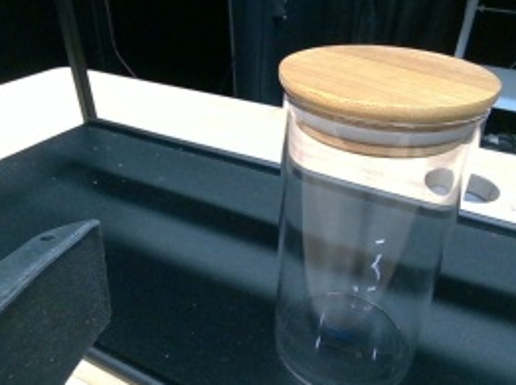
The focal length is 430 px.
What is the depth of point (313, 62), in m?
0.14
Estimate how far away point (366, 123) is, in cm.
11.5
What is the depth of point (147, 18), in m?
1.39
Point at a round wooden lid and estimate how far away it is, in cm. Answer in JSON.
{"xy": [374, 83], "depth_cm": 12.4}
